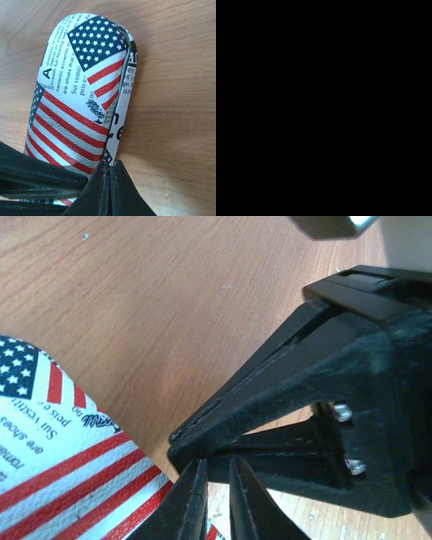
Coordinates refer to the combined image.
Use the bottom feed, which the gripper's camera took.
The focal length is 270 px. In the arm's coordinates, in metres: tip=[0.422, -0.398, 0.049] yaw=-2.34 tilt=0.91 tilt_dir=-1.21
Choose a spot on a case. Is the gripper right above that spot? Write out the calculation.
Case: pixel (61, 452)
Where the gripper would land: (216, 475)
Error right in the image ≈ -0.050 m
Error up in the image ≈ 0.006 m
Image right, in the arm's axes = (cos(yaw), sin(yaw)) = (cos(-2.34), sin(-2.34)) = (-0.696, -0.718)
Image up, in the arm's axes = (-sin(yaw), cos(yaw)) = (0.718, -0.696)
Move = error right · image right + error up · image up = -0.050 · (-0.696, -0.718) + 0.006 · (0.718, -0.696) = (0.039, 0.032) m
New position = tip + move = (0.422, -0.398) + (0.039, 0.032) = (0.461, -0.366) m
Length of the move = √(0.039² + 0.032²) = 0.050 m
Lined up (within 0.02 m)? 0.050 ≥ 0.02, so no
